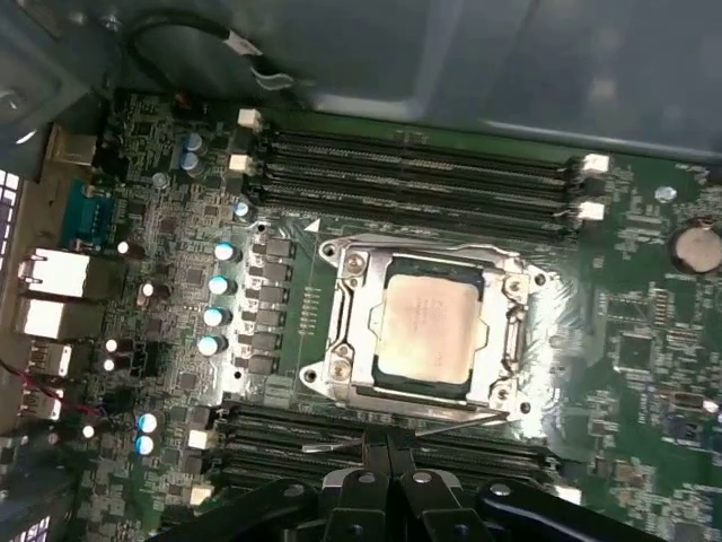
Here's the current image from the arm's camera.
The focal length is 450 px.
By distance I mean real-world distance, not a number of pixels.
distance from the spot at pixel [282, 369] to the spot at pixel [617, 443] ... 150 mm.
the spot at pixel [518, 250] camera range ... 201 mm.
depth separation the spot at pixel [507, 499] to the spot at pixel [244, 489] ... 82 mm.
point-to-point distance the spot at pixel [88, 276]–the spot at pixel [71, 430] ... 73 mm.
